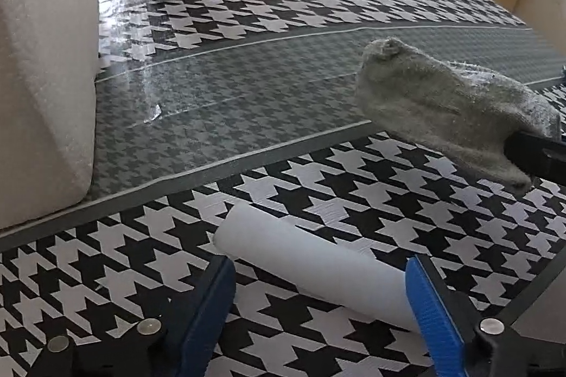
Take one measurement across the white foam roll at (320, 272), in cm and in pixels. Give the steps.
Real size ≈ 2.2 cm
Edges: (311, 294), (333, 243)
Size in the image = √((333 - 311)² + (294 - 243)²) = 56 px
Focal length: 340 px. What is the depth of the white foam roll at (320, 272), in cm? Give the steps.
Depth = focal length × real size / size in the image = 340 × 2.2 / 56 = 13.4 cm
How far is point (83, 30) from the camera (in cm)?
14.6
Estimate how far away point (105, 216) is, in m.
0.130
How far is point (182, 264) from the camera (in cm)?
12.4
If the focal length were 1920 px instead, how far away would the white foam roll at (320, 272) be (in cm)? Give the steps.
Depth = focal length × real size / size in the image = 1920 × 2.2 / 56 = 75.4 cm
